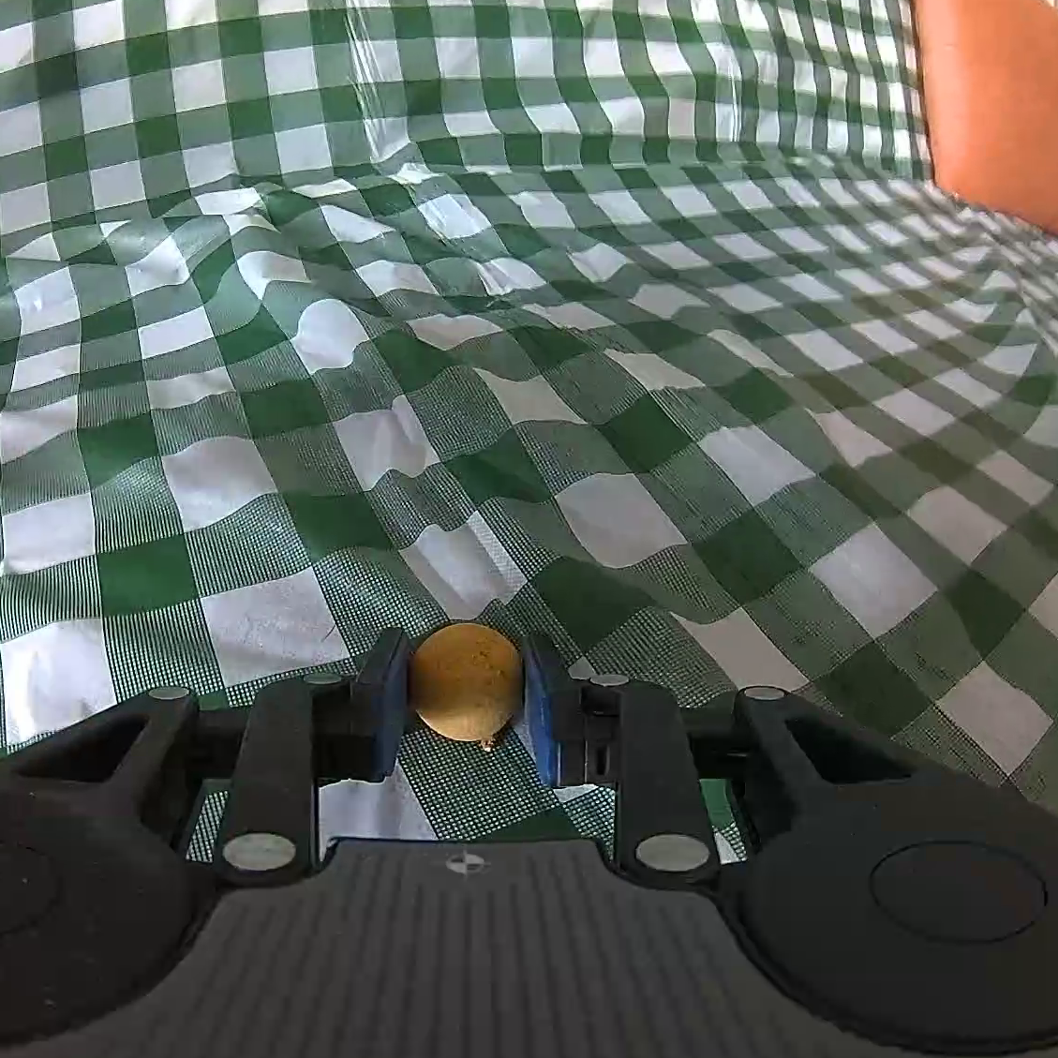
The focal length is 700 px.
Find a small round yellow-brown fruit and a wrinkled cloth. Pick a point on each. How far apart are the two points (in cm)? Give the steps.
Small round yellow-brown fruit: pixel (466, 680), depth ≈ 12.7 cm
Wrinkled cloth: pixel (570, 279), depth ≈ 32.5 cm
Gap in the image plane ≈ 14.4 cm
Depth gap = 32.5 − 12.7 = 19.8 cm
Total distance = √(gap in the image plane² + depth gap²) = √(14.4² + 19.8²) = 24.5 cm
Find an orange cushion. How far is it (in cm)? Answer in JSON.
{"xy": [1000, 73], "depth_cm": 53.3}
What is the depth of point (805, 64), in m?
0.516
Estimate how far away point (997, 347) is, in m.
0.312
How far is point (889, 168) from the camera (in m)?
0.600
